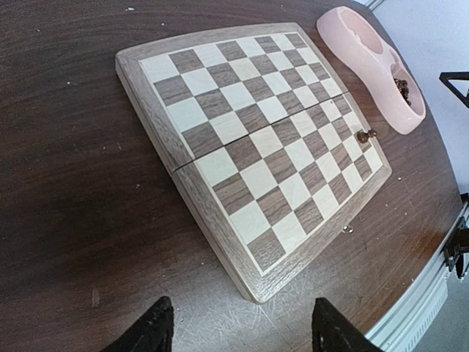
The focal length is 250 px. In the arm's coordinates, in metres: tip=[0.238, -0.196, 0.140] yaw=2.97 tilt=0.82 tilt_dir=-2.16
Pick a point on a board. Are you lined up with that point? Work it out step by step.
Board: pixel (251, 120)
Spot straight below the gripper: (186, 282)
Offset right in the picture: about 0.053 m
Offset up in the picture: about 0.159 m
Picture right, in the arm's axes = (cos(yaw), sin(yaw)) = (cos(2.97), sin(2.97)) = (-0.985, 0.171)
Picture up, in the arm's axes = (-sin(yaw), cos(yaw)) = (-0.171, -0.985)
Move = offset right * picture right + offset up * picture up = 0.053 * (-0.985, 0.171) + 0.159 * (-0.171, -0.985) = (-0.079, -0.148) m
Goal = tip + move = (0.238, -0.196) + (-0.079, -0.148) = (0.159, -0.344) m
Length of the move = sqrt((-0.079)^2 + (-0.148)^2) = 0.168 m
Lined up (within 0.02 m)? 0.168 >= 0.02, so no
